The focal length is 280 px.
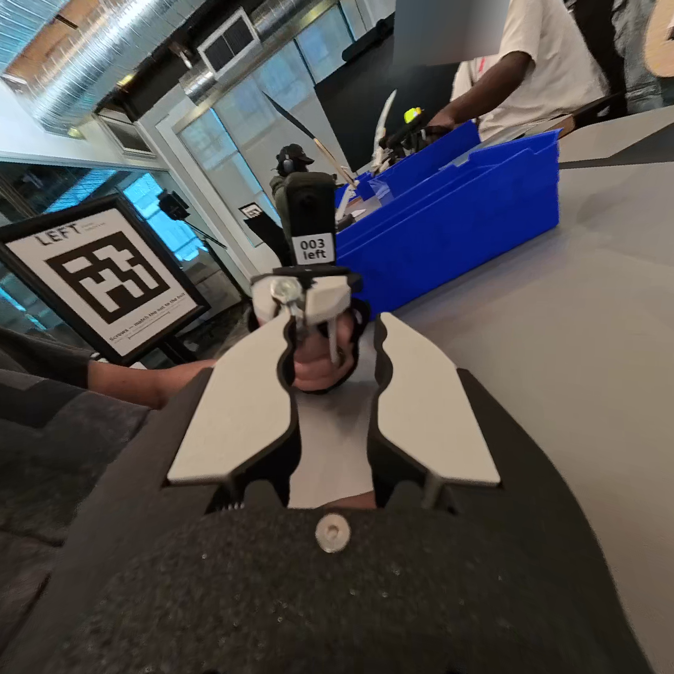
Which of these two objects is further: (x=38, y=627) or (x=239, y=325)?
(x=239, y=325)

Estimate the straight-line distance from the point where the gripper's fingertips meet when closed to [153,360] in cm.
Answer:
350.9

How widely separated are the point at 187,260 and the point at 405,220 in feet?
16.545

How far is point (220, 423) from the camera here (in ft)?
0.241

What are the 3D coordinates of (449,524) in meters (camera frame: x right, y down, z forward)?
(0.020, 0.033, 0.051)

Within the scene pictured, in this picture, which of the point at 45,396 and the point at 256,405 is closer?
the point at 256,405

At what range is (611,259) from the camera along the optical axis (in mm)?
255

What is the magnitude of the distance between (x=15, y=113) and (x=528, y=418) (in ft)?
13.859

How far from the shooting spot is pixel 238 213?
4.879 metres

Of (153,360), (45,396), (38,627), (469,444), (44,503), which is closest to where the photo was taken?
(38,627)

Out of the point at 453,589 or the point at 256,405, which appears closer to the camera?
the point at 453,589

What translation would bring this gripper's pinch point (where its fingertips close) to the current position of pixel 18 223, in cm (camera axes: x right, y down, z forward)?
(-56.5, -19.3, 35.8)

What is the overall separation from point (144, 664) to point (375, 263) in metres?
0.353

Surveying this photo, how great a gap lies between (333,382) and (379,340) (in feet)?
0.542

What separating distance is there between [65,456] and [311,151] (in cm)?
491.2

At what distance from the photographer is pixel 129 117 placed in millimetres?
3877

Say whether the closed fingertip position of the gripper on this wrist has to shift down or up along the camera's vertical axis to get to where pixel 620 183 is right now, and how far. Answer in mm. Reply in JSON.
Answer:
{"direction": "up", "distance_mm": 182}

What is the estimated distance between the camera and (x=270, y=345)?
0.336ft

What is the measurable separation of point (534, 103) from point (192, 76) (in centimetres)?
422.2

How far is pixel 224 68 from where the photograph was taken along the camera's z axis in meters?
3.364

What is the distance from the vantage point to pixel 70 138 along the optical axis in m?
2.883

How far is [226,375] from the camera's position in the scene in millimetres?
89

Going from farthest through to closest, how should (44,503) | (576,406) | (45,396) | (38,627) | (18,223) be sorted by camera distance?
1. (18,223)
2. (45,396)
3. (44,503)
4. (576,406)
5. (38,627)

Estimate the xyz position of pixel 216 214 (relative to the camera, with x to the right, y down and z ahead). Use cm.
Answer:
(-203.5, -207.7, 478.7)

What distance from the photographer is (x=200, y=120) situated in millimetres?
4231

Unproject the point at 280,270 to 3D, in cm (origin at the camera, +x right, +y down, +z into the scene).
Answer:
(-5.0, -5.8, 24.9)

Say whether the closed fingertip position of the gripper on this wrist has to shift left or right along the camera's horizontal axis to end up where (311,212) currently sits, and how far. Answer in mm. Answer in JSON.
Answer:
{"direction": "left", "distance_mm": 23}
